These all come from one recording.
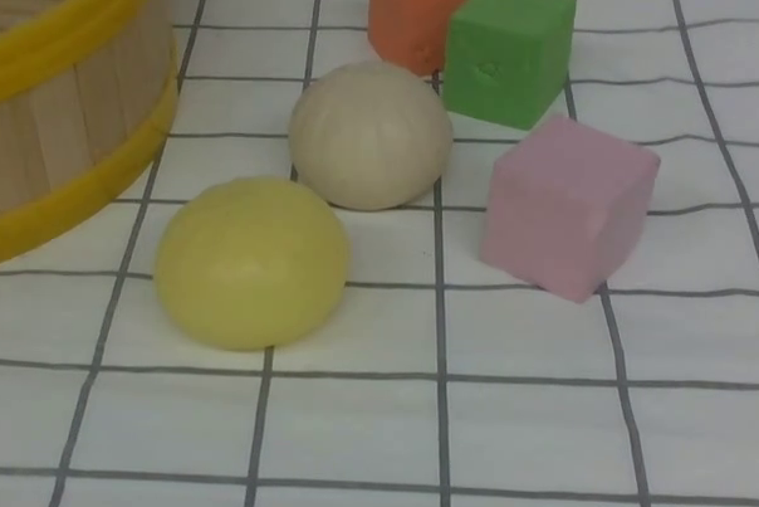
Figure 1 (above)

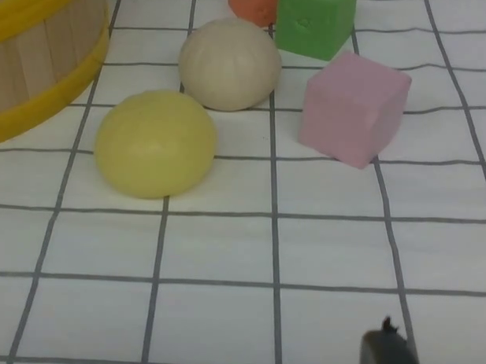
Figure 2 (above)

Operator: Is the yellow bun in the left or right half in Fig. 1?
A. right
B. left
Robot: B
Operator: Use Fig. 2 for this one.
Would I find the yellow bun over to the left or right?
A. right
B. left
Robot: B
